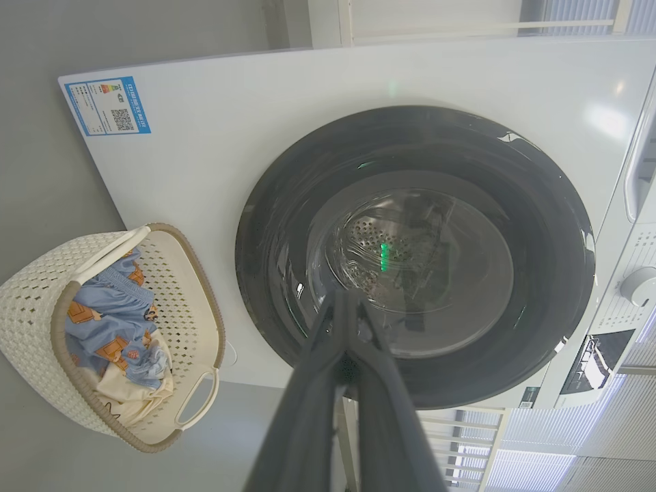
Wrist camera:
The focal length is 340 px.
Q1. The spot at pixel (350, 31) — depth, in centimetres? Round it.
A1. approximately 87 centimetres

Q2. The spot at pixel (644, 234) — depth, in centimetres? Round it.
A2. approximately 37 centimetres

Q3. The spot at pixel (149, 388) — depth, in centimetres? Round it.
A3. approximately 50 centimetres

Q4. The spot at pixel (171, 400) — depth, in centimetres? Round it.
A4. approximately 53 centimetres

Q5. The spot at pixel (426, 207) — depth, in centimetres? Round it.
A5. approximately 45 centimetres

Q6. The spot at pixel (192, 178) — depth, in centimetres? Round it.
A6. approximately 46 centimetres

